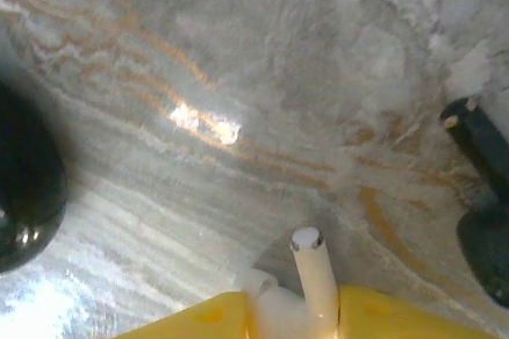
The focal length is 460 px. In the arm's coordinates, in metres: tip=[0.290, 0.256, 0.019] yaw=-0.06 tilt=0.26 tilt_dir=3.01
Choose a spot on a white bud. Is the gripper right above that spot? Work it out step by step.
White bud: pixel (287, 336)
Spot straight below the gripper: (294, 312)
Error right in the picture ≈ 0.000 m
Error up in the picture ≈ 0.001 m
Picture right, in the arm's axes = (cos(yaw), sin(yaw)) = (cos(-0.06), sin(-0.06)) = (0.998, -0.060)
Picture up, in the arm's axes = (-sin(yaw), cos(yaw)) = (0.060, 0.998)
Move = error right × picture right + error up × picture up = 0.000 × (0.998, -0.060) + 0.001 × (0.060, 0.998) = (0.000, 0.001) m
Target = tip + move = (0.290, 0.256) + (0.000, 0.001) = (0.290, 0.257) m
Length of the move = √(0.000² + 0.001²) = 0.001 m
Lined up (within 0.02 m)? 0.001 < 0.02, so yes
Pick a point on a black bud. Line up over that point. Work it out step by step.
Black bud: pixel (502, 216)
Spot straight below the gripper: (294, 312)
Error right in the picture ≈ 0.034 m
Error up in the picture ≈ 0.031 m
Picture right, in the arm's axes = (cos(yaw), sin(yaw)) = (cos(-0.06), sin(-0.06)) = (0.998, -0.060)
Picture up, in the arm's axes = (-sin(yaw), cos(yaw)) = (0.060, 0.998)
Move = error right × picture right + error up × picture up = 0.034 × (0.998, -0.060) + 0.031 × (0.060, 0.998) = (0.036, 0.029) m
Target = tip + move = (0.290, 0.256) + (0.036, 0.029) = (0.326, 0.285) m
Length of the move = √(0.036² + 0.029²) = 0.046 m
Lined up to begin with (within 0.02 m)? 0.046 ≥ 0.02, so no
